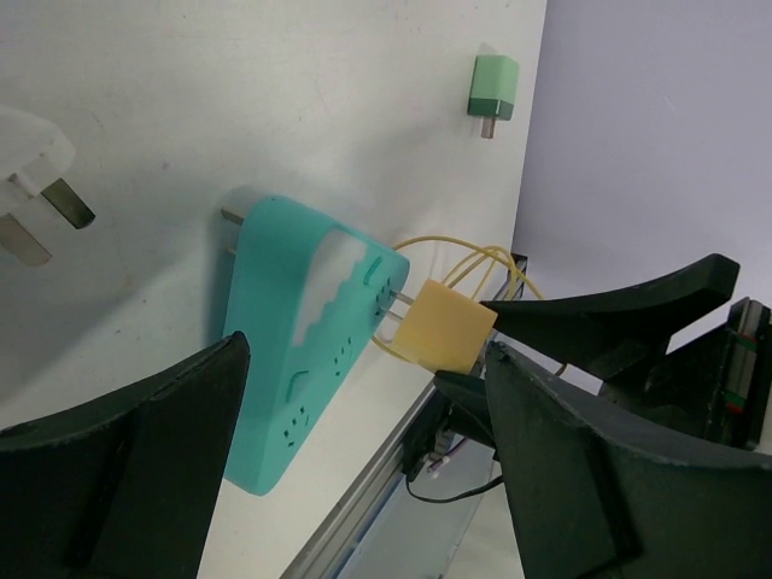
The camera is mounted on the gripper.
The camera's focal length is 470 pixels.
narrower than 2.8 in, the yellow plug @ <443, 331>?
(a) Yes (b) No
(a)
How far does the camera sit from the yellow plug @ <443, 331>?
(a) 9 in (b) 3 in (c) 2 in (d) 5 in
(a)
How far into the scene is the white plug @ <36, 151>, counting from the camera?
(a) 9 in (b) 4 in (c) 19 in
(b)
